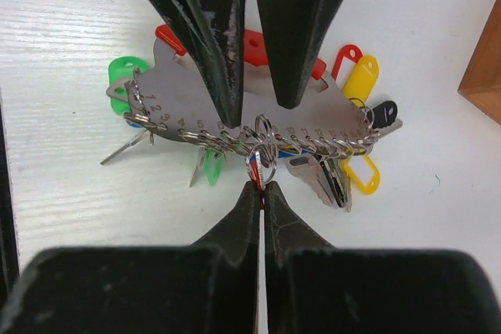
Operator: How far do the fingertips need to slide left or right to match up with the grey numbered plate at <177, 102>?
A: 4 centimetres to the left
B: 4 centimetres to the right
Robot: A
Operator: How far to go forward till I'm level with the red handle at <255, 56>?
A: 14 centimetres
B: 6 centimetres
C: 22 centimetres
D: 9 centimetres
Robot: D
